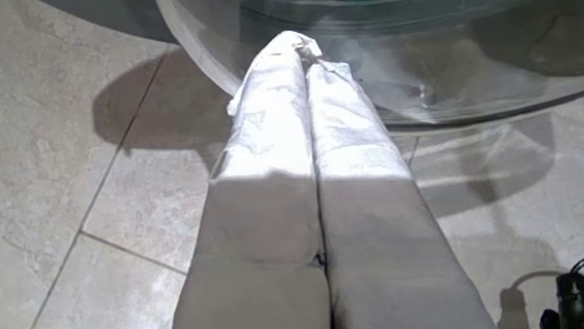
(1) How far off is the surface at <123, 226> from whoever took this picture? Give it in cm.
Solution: Its depth is about 78 cm.
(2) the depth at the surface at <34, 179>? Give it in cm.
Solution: Depth: 78 cm.
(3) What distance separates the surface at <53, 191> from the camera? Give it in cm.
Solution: Estimated at 78 cm.
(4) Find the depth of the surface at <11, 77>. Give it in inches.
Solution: 32 in, roughly.
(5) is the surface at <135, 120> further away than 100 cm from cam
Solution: no
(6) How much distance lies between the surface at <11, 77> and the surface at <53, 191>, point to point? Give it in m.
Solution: Straight line: 0.17 m.
